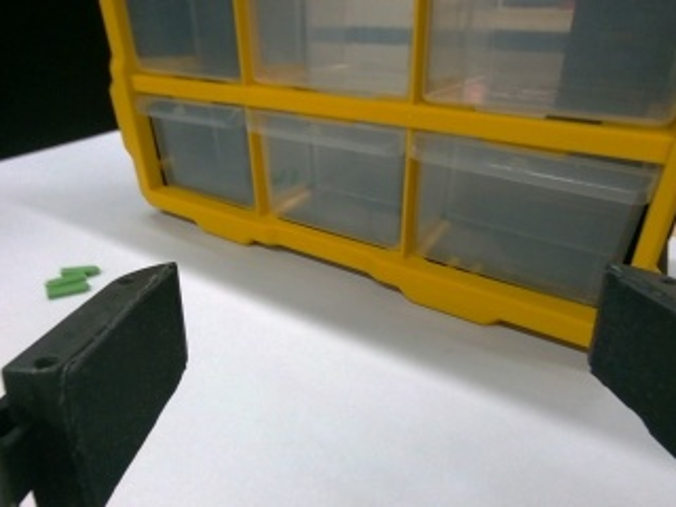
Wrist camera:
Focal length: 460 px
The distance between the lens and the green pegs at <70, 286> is 31.4 cm.
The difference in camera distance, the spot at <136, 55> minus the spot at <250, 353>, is 10.3 cm.
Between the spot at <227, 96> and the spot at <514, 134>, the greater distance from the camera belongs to the spot at <227, 96>.
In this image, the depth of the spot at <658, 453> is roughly 19.0 cm.
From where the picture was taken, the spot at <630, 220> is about 21.3 cm away.
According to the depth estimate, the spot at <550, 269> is 24.8 cm from the camera.
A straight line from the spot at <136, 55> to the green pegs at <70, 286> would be 18.3 cm long.
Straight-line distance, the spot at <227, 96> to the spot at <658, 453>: 31.0 cm.
